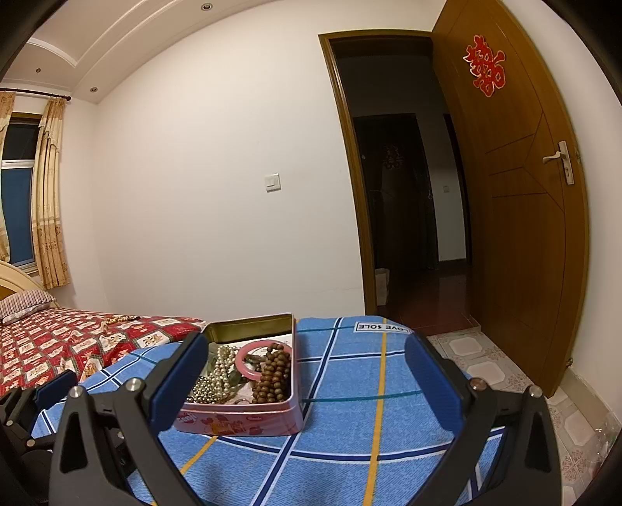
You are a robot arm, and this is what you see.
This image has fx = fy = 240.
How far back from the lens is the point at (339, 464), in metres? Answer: 0.15 metres
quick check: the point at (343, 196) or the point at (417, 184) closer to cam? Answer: the point at (343, 196)
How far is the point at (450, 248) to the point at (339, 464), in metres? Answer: 3.18 metres
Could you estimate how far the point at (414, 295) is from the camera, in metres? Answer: 2.17 metres
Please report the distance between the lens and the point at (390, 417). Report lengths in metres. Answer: 0.19 metres
